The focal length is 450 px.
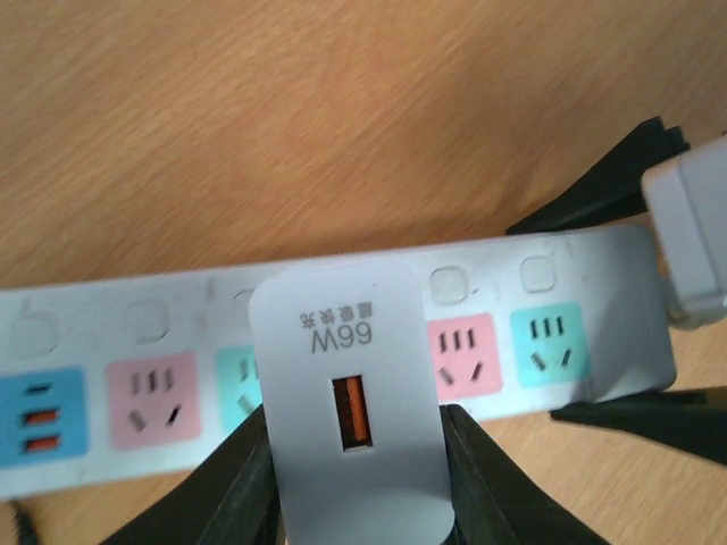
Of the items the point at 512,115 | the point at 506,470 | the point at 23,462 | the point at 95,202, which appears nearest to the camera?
the point at 506,470

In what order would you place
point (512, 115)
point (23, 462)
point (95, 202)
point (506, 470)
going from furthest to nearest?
point (512, 115)
point (95, 202)
point (23, 462)
point (506, 470)

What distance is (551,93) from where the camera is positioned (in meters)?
0.24

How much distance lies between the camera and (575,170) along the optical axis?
237 millimetres

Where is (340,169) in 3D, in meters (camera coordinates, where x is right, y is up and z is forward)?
(-0.010, 0.050, 0.222)

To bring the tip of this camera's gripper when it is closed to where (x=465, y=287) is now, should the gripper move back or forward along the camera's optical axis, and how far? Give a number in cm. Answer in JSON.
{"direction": "forward", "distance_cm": 9.6}

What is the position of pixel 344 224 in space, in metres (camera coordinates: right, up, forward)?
(-0.007, 0.022, 0.220)

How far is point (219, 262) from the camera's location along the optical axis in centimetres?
21.1

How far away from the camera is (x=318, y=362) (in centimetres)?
7.2

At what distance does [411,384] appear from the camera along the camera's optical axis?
0.07 meters

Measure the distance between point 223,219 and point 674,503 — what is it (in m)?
0.27

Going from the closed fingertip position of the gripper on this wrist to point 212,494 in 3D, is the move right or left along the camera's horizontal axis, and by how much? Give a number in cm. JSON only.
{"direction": "left", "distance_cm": 2.0}

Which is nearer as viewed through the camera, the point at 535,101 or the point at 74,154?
the point at 74,154

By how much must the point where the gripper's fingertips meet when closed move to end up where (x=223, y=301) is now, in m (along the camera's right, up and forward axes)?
(-0.056, 0.021, 0.084)

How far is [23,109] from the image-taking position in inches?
8.17

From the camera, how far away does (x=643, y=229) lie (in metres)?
0.20

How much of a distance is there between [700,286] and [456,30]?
7.38 inches

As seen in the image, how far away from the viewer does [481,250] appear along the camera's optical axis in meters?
0.19

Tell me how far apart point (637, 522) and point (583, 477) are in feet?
0.12

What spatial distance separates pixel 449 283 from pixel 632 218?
11.4 centimetres

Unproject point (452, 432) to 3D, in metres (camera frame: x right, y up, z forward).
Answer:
(0.016, -0.028, 0.077)

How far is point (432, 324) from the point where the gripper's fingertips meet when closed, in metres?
0.10

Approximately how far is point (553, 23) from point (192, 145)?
0.676 ft

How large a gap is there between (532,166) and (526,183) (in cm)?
1.0

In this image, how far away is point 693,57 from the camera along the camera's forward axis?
0.830ft

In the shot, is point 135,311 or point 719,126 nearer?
point 135,311

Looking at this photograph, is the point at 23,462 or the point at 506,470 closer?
the point at 506,470
